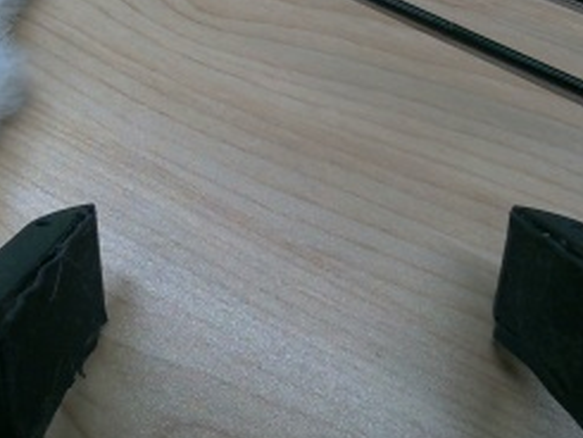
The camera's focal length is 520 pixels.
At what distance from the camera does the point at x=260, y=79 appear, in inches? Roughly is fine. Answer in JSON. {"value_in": 5}
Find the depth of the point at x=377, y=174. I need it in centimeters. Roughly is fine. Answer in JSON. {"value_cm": 12}
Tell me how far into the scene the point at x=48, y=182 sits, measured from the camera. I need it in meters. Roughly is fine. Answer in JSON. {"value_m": 0.11}
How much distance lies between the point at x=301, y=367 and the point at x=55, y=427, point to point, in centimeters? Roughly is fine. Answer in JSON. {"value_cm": 5}
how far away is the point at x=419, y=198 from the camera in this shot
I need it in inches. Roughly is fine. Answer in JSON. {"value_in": 5}
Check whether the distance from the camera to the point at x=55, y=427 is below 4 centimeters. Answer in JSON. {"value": false}
